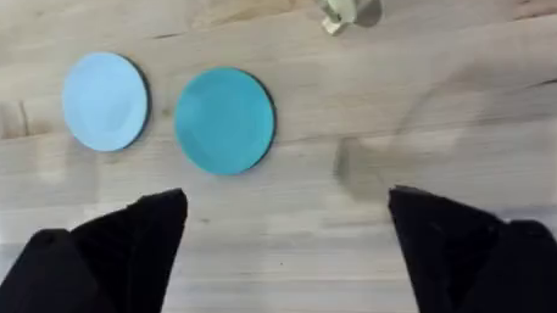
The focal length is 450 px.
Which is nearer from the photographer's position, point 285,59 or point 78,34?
point 285,59

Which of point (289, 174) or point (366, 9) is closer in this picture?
point (366, 9)

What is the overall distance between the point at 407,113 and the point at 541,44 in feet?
0.426

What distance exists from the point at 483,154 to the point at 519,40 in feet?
0.351

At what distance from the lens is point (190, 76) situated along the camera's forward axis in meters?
0.498

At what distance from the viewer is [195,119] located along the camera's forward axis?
49.5cm

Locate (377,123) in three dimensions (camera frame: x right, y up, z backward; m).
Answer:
(0.098, 0.033, -0.444)

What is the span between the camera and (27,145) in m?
0.571

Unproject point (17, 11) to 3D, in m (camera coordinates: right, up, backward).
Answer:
(-0.323, 0.180, -0.559)

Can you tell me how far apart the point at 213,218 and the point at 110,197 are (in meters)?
0.137

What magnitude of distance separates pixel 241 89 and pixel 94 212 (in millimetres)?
246

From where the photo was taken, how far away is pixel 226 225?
0.500m

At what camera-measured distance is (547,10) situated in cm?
39.4

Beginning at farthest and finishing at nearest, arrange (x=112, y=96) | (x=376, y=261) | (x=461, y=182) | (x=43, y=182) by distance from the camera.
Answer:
(x=43, y=182) → (x=112, y=96) → (x=376, y=261) → (x=461, y=182)

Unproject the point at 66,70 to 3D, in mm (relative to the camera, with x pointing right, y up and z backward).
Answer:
(-257, 105, -545)

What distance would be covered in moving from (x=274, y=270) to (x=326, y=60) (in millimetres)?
232

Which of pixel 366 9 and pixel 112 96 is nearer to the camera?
pixel 366 9

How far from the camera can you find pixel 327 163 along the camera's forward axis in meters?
0.461

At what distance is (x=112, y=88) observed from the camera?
0.524m

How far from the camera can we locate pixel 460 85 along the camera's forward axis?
0.419m

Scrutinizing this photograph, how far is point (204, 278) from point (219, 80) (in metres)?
0.225

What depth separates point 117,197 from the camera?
53.9 centimetres

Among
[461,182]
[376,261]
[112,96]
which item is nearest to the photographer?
[461,182]
